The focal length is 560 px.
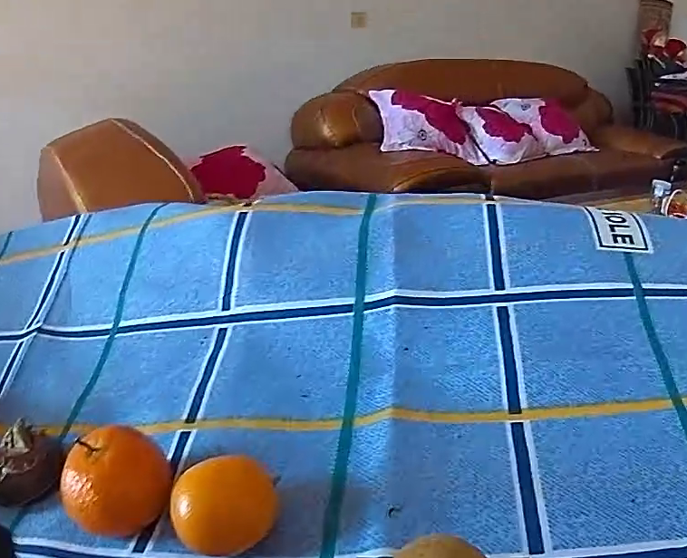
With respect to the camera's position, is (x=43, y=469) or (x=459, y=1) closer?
(x=43, y=469)

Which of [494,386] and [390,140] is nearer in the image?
[494,386]

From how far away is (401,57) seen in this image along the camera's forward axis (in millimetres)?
2859

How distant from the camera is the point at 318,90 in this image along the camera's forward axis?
8.957 ft

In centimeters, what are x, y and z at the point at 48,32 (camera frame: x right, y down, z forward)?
(-129.5, -115.8, 202.3)

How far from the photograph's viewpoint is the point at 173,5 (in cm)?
225.6

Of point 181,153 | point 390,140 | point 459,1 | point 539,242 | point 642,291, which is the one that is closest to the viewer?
point 642,291

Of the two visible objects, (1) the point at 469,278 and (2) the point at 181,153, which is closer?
(1) the point at 469,278

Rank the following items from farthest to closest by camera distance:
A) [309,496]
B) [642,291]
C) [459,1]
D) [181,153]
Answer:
[459,1] > [181,153] > [642,291] > [309,496]

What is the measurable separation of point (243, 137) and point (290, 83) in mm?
346

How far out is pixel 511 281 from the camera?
0.969 ft

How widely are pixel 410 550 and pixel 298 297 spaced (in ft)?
0.705

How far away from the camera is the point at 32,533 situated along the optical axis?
0.202m

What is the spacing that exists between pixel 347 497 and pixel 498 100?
293.3 centimetres

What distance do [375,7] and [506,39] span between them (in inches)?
35.06

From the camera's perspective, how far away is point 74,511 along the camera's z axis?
19.1cm

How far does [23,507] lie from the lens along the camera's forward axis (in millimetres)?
218

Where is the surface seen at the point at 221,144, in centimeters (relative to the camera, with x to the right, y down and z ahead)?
(-58.8, -66.4, 259.1)

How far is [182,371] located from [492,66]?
301.8 cm

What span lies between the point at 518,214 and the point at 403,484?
7.49 inches

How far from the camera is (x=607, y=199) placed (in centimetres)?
246.7

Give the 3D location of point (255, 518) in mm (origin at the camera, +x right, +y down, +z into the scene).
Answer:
(-32, 80, 178)

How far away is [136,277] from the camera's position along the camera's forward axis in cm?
34.7
